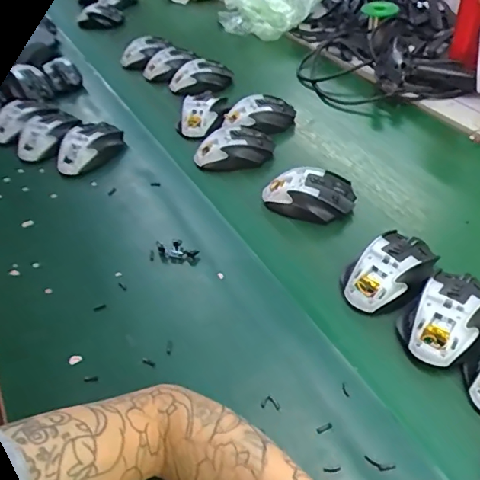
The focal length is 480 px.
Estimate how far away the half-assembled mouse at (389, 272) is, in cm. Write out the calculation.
Edge pixels: (351, 307), (420, 239)
Real size ≈ 10.5 cm
Size in pixels = √((420 - 351)² + (307 - 239)²) = 97 px
Depth = focal length · real size / size in pixels = 480 · 10.5 / 97 = 52.0 cm
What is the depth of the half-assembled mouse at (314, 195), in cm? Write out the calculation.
Edge pixels: (265, 186), (355, 205)
Real size ≈ 12.0 cm
Size in pixels = √((355 - 265)² + (205 - 186)²) = 92 px
Depth = focal length · real size / size in pixels = 480 · 12.0 / 92 = 62.6 cm
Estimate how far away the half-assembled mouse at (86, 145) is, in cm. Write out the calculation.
Edge pixels: (56, 165), (123, 132)
Real size ≈ 11.4 cm
Size in pixels = √((123 - 56)² + (165 - 132)²) = 75 px
Depth = focal length · real size / size in pixels = 480 · 11.4 / 75 = 73.0 cm
